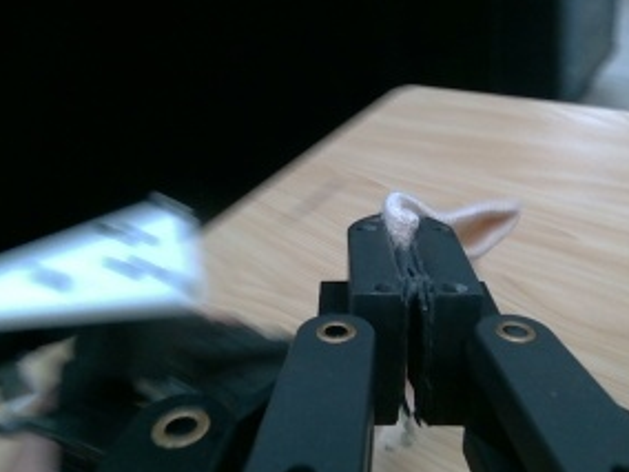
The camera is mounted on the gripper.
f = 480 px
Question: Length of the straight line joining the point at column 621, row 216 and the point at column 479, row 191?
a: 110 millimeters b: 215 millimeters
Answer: a

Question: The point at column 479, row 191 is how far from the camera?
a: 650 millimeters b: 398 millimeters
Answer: b

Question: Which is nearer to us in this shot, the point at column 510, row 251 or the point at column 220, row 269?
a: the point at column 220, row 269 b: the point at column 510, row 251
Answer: b

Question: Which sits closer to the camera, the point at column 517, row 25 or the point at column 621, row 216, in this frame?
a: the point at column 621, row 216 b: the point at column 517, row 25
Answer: a

